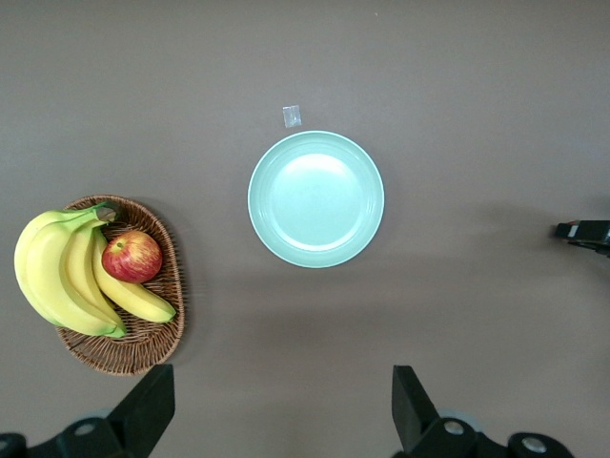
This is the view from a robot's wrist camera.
Operator: If the camera rolled a full turn around its lens axis, which side of the image would the red apple be on, right or left?
Robot: Left
Operator: Is a rightward sweep from the image centre the one that risks meeting the red apple?
Robot: No
